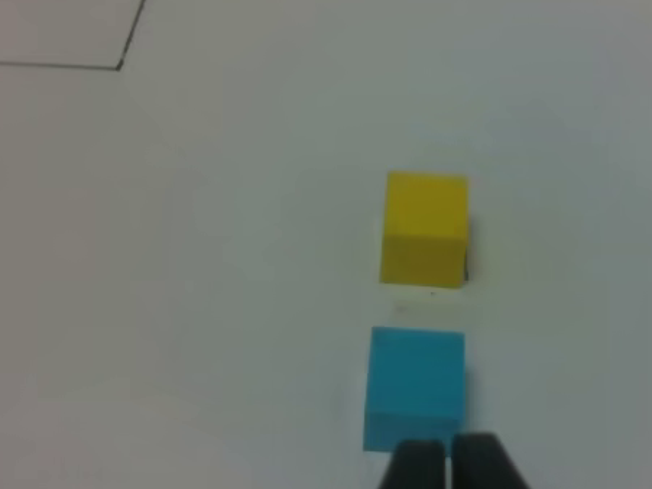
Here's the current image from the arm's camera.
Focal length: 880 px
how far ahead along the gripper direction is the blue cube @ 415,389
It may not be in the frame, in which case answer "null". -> approximately 20.8 centimeters
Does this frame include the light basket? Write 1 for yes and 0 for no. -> 0
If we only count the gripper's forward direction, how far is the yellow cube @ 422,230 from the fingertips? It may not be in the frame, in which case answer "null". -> approximately 27.7 centimeters
